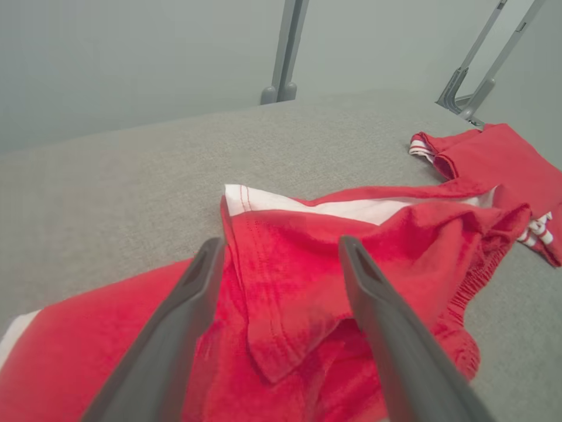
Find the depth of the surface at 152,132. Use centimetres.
30.3cm
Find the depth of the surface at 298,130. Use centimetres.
35.1cm
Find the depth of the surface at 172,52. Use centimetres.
56.2cm
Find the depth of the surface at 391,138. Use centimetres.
38.4cm
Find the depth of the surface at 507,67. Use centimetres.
109.7cm
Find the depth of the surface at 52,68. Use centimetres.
46.5cm
